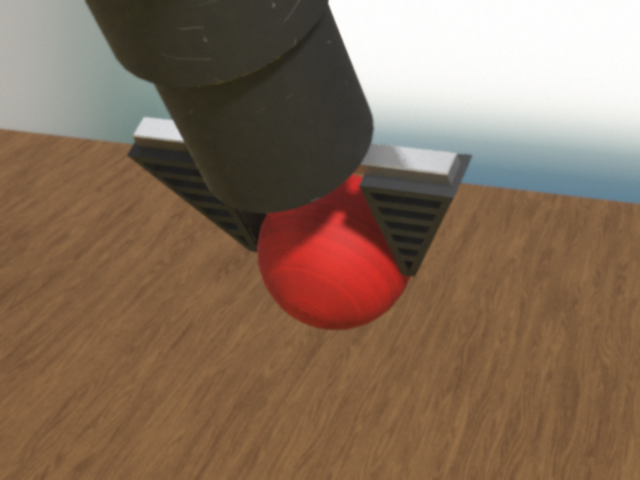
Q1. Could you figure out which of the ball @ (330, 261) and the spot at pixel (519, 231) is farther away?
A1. The spot at pixel (519, 231).

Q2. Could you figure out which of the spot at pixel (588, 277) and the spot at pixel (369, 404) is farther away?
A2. The spot at pixel (588, 277).

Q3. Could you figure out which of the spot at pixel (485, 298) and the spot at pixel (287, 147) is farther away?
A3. The spot at pixel (485, 298).

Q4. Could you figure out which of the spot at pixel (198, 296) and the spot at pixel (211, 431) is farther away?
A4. The spot at pixel (198, 296).

